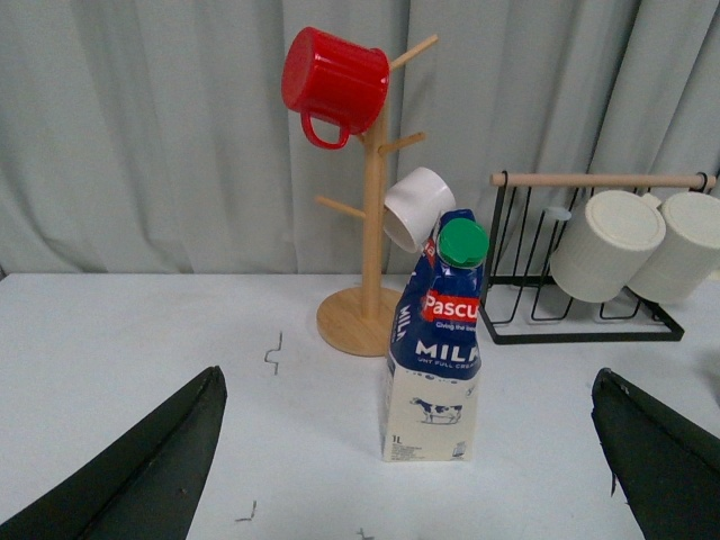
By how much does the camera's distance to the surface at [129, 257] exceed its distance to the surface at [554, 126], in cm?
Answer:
9.3 centimetres.
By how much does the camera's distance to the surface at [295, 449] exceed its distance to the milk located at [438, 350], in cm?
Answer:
8.3 centimetres.
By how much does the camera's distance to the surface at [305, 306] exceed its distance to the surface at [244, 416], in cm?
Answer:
15.1 centimetres.
